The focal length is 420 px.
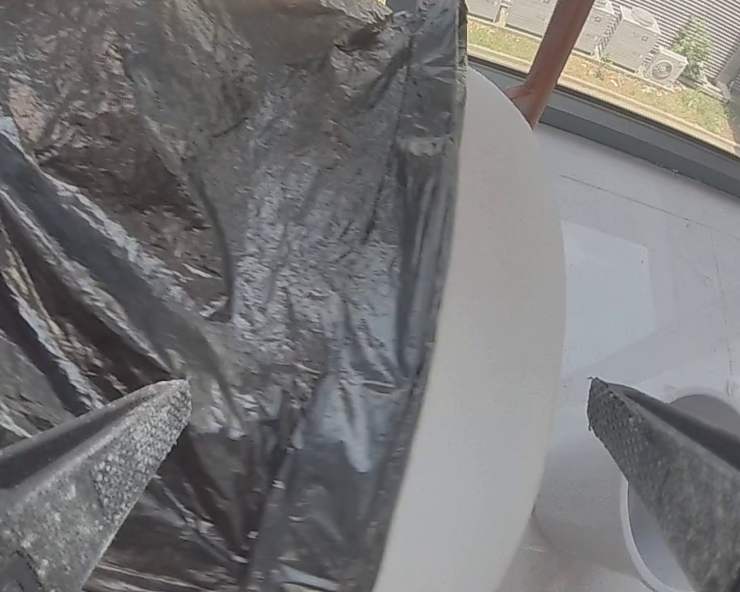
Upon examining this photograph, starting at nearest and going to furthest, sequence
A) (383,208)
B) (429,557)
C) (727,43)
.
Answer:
(429,557)
(383,208)
(727,43)

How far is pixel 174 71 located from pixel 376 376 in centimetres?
15.6

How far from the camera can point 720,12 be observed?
0.550m

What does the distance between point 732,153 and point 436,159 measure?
1122 millimetres

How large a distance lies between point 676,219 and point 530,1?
573mm

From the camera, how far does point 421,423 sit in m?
0.174

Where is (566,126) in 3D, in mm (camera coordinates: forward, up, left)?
(835, 359, -444)

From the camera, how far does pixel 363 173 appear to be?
20.3cm

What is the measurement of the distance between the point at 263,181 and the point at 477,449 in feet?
0.489

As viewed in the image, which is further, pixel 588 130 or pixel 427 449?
pixel 588 130

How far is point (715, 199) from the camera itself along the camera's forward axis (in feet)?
2.753

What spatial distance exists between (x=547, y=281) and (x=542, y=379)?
0.053 meters

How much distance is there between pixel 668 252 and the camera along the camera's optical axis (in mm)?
762

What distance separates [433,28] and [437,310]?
17.7 centimetres

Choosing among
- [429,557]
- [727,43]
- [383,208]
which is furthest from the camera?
[727,43]

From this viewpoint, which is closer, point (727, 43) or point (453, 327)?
point (453, 327)

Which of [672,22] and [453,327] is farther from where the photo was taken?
[672,22]

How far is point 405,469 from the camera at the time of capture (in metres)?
0.165

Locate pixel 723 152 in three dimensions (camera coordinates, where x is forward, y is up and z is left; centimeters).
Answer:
(83.3, 30.8, -90.1)

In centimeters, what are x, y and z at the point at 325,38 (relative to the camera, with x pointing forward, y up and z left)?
(20.5, 14.1, 2.6)

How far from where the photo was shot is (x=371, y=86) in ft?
0.709

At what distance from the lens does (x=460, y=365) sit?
0.186m

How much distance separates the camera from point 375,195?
202 mm
